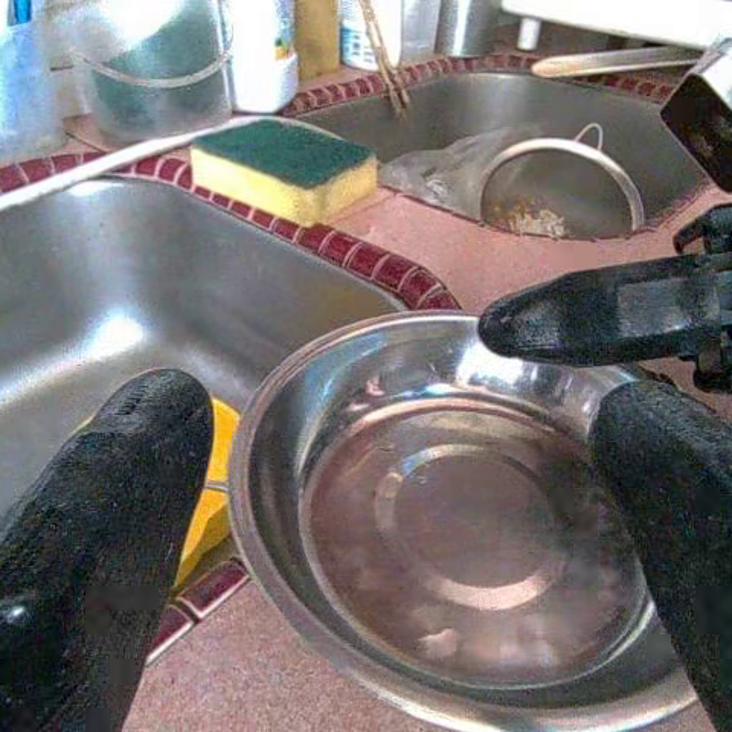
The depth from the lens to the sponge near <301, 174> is 0.349 m.
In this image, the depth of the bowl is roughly 0.192 m.
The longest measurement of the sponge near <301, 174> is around 0.105 m.
